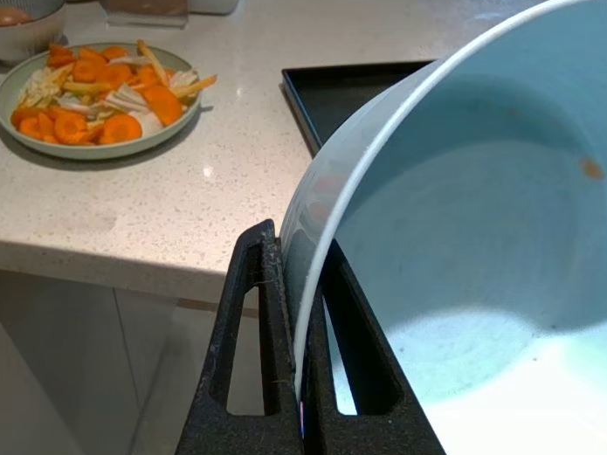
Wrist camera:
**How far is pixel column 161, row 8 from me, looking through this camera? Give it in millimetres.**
About 711 millimetres.

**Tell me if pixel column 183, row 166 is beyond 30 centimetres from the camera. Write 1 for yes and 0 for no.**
1

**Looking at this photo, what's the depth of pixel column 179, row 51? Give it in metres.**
The camera is 0.667 metres from pixel column 179, row 51.

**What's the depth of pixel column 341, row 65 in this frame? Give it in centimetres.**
The depth is 68.0 centimetres.

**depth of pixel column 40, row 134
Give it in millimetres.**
Its depth is about 490 millimetres.

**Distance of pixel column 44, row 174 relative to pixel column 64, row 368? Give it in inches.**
Estimated: 11.9 inches.

